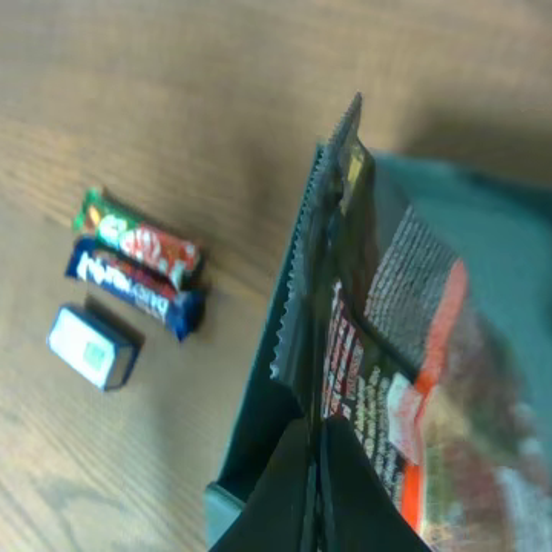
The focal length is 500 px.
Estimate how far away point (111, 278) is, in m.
0.383
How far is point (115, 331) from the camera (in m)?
0.398
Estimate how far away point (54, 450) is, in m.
0.426
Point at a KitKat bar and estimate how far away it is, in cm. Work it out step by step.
Pixel: (106, 221)
Edge pixels: (127, 256), (148, 221)
Size in pixels = √((148 − 127)² + (256 − 221)²) = 41 px
Physical size ≈ 3.1 cm
Depth = focal length × physical size / size in pixels = 500 × 3.1 / 41 = 37.8 cm
